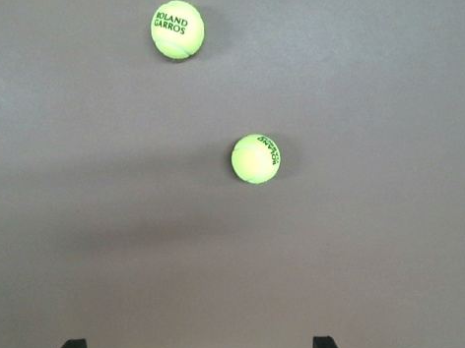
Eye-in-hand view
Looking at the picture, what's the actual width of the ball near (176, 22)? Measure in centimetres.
roughly 6.5 centimeters

